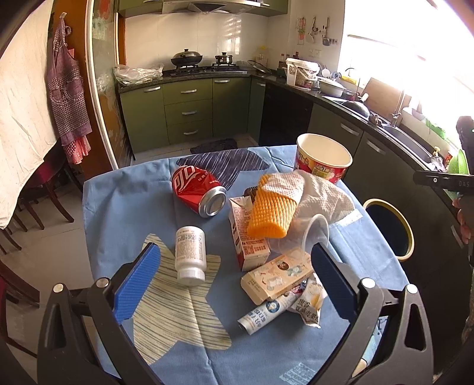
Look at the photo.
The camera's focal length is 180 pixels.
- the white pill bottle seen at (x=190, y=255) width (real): 4 centimeters
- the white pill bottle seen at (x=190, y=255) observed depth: 23 centimeters
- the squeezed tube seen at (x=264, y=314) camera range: 20 centimeters
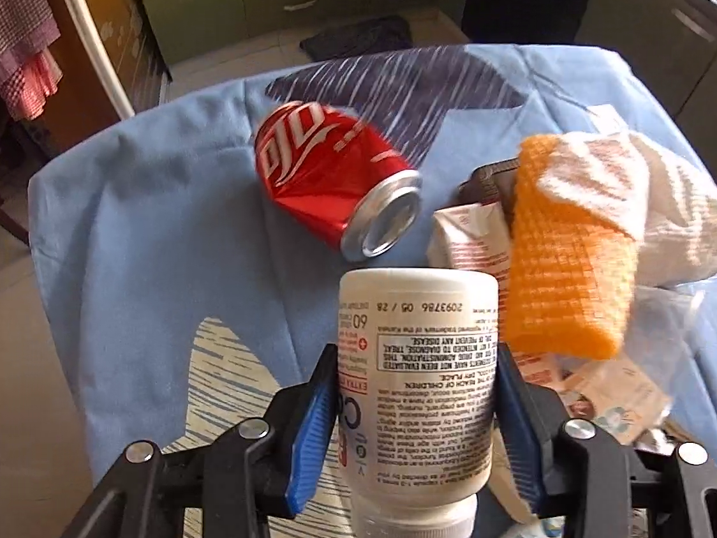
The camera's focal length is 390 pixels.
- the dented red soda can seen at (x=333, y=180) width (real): 7 centimeters
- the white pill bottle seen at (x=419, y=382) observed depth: 9 centimeters
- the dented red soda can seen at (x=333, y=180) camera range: 23 centimeters
